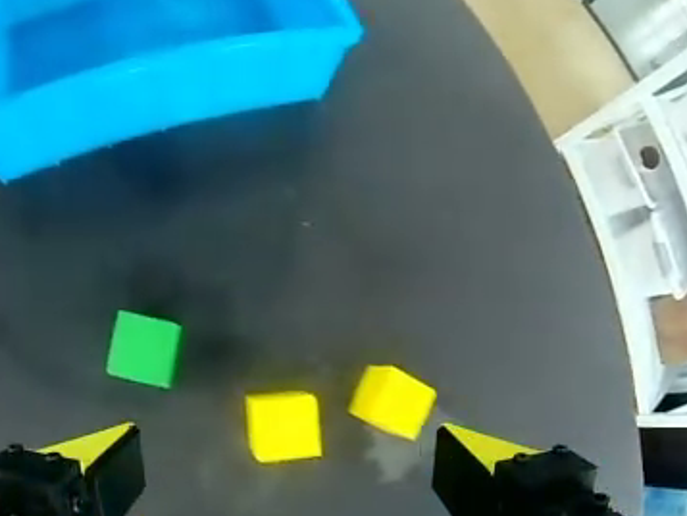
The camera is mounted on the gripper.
Q: Distance between the yellow cube at 285,428 and the green cube at 147,345 please
A: roughly 7.3 centimetres
